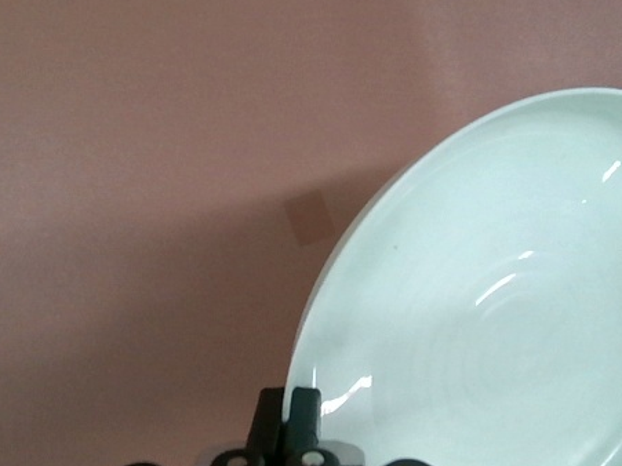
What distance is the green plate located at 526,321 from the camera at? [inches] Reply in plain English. Roughly 6.9 in from the viewpoint.
